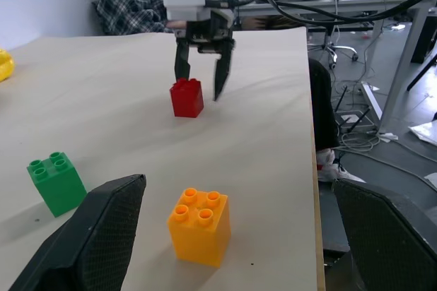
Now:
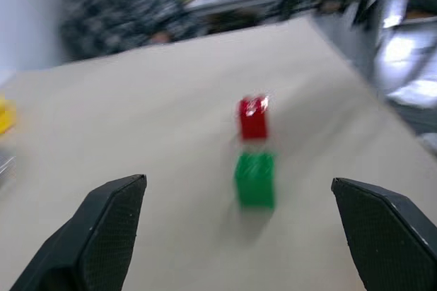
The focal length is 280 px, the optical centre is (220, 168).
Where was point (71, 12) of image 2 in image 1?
out of view
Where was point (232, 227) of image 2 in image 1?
[153, 159]
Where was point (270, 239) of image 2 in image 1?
[173, 171]
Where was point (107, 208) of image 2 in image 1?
on the gripper
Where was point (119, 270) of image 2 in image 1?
on the gripper
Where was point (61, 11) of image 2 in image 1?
out of view
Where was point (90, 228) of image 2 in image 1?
on the gripper
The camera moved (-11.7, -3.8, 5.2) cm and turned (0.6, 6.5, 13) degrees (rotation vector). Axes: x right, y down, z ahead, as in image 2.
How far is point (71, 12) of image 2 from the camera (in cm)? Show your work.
Same point in image 1: out of view, so can't triangulate
Estimated depth ≈ 91.9 cm
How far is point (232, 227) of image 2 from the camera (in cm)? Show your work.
Same point in image 1: (153, 159)
Lens distortion: small
Corrected for the turn = (153, 159) rotated by (-0.6, -6.5, -13) degrees = (119, 181)
Shift in x = 119 − 232 = -113 px
Pixels from centre = 119 − 220 = -101 px
Depth = (focal length × move right − pixels from centre × move ahead) / shift = (280 × (-11.7) − (-101) × 5.2) / (-113) = (-3276 − (-525.2)) / (-113) = -2750.8 / (-113) = 24.3 cm
